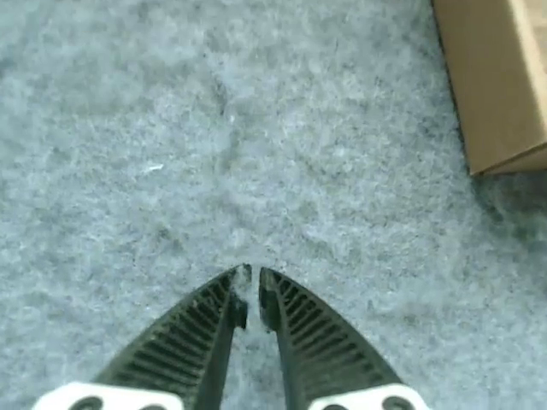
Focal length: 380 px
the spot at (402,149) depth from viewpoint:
0.15 m
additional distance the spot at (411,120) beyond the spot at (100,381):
0.07 m
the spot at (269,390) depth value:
0.13 m
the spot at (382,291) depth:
0.14 m
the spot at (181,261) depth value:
0.14 m
